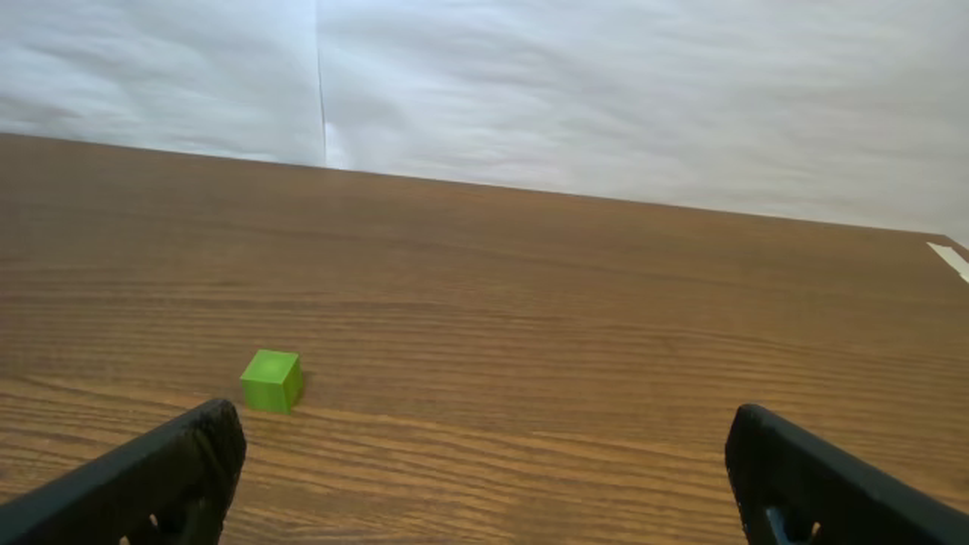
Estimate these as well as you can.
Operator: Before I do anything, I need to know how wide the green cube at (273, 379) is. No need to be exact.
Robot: Something like 4 centimetres.
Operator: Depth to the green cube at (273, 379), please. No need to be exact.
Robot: Somewhere near 29 centimetres.
